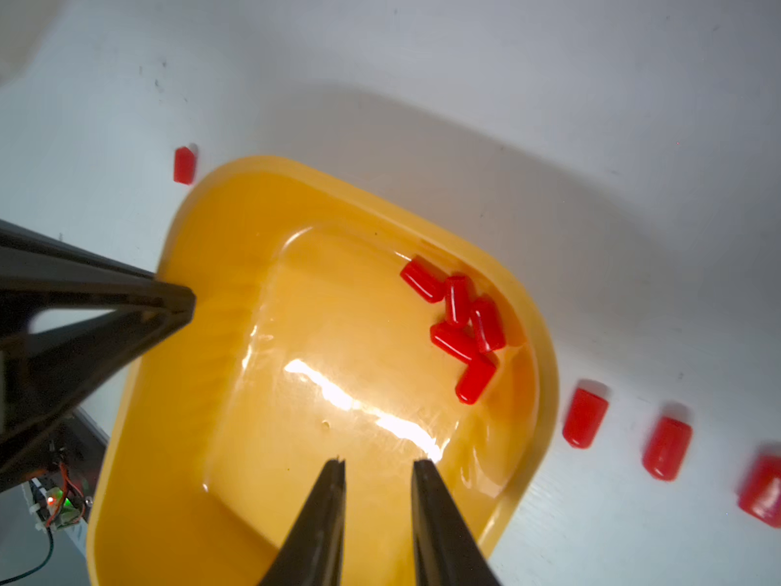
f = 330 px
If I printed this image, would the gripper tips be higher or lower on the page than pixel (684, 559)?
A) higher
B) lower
A) higher
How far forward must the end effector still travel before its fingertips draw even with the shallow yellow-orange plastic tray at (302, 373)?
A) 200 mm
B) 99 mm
B) 99 mm
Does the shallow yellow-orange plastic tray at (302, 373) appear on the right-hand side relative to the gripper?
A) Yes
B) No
B) No
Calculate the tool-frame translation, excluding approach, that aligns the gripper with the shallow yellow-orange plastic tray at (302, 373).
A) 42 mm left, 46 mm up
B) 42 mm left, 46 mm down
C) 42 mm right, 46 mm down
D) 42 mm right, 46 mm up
B) 42 mm left, 46 mm down
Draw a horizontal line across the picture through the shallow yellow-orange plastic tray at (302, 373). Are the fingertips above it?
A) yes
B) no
B) no
